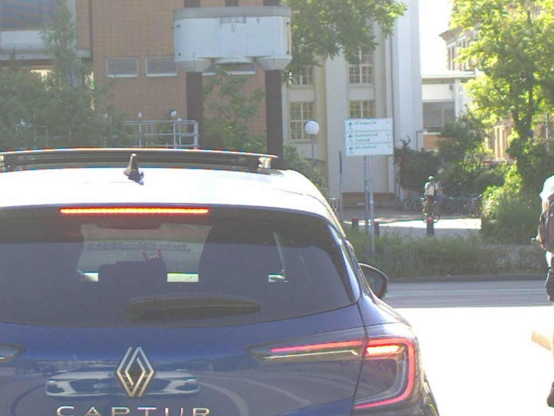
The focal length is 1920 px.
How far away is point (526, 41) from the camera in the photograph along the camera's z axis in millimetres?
76390

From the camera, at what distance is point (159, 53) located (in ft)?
260

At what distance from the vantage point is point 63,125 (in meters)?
42.1

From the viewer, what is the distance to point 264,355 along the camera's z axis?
495cm

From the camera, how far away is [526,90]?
263 feet

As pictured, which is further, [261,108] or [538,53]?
[538,53]

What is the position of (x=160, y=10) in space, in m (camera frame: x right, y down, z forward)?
(-4.80, -8.09, 79.33)

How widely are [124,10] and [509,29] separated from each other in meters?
15.8

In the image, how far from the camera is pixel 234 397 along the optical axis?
488 cm

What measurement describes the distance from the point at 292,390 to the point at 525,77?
7325 cm

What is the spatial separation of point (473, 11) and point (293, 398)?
2985 inches

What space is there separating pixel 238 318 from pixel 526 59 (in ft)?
236

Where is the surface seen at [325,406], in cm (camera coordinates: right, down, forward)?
(12, 50, 493)

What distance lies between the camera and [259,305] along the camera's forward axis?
494 cm

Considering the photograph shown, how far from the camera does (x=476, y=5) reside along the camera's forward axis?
79681 mm

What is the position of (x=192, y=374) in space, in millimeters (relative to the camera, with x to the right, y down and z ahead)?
(-214, 420, 4876)

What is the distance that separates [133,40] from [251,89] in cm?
1246

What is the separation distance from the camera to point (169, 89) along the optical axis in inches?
3127

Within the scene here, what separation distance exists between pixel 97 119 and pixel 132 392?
36.5 m
